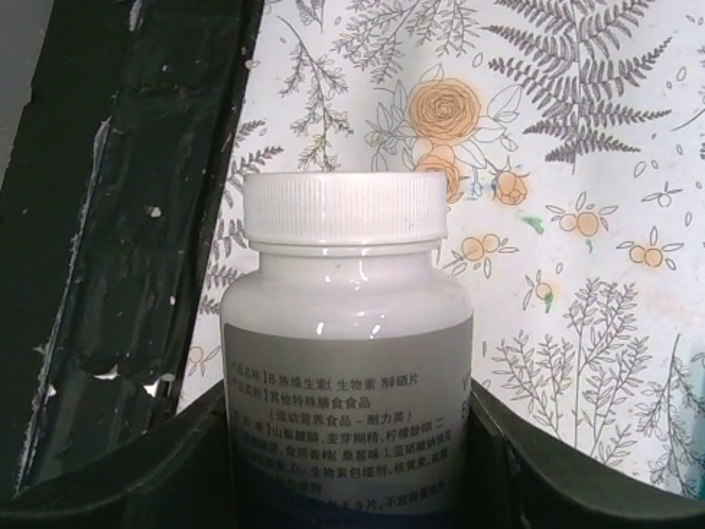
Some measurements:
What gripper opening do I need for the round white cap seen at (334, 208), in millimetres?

12 mm

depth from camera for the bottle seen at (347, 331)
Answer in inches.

3.6 in

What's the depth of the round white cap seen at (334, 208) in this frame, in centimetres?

9.3 cm

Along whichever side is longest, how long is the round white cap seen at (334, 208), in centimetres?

3.6 cm

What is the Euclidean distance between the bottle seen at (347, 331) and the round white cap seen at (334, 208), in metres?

0.020 m

